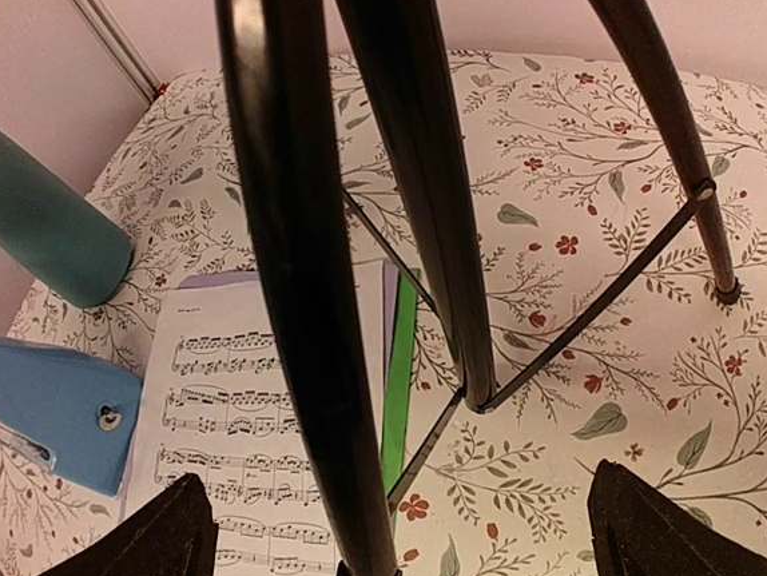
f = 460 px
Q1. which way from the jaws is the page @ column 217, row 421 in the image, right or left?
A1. left

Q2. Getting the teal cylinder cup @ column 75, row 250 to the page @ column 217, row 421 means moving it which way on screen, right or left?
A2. right

